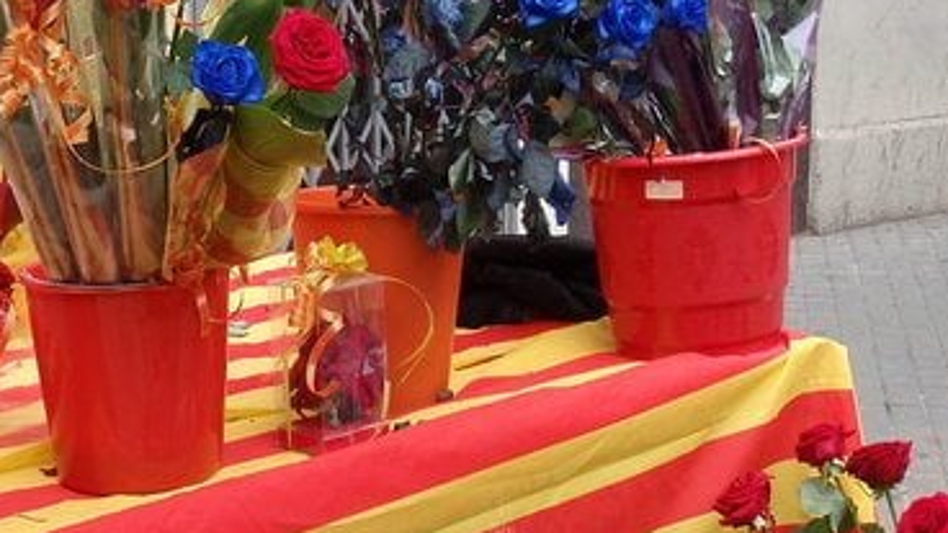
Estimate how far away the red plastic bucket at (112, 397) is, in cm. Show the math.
Opposite edges: (125, 284), (125, 494)
Real span ≈ 23.7 cm
Span in the image = 494 - 284 = 210 px
Focal length ≈ 1890 px
Distance = focal length · real span / span in the image = 1890 · 23.7 / 210 = 213.3 cm
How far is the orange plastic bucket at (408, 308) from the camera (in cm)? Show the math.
Opposite edges: (305, 187), (434, 405)
Real span ≈ 33.7 cm
Span in the image = √((434 - 305)² + (405 - 187)²) = 253 px
Distance = focal length · real span / span in the image = 1890 · 33.7 / 253 = 251.8 cm
